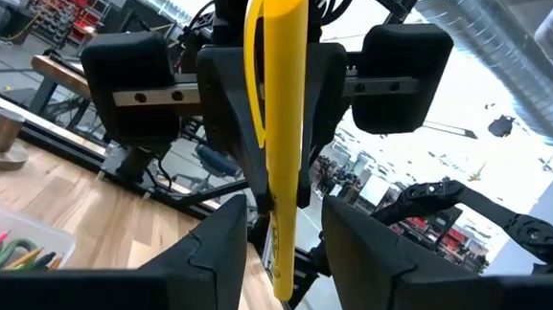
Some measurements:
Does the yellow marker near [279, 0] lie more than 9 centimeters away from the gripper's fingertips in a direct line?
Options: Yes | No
No
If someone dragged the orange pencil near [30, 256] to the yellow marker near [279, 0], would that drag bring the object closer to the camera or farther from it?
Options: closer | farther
closer
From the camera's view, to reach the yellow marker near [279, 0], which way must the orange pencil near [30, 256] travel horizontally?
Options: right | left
right
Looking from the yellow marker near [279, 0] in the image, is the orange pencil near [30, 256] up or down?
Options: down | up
down
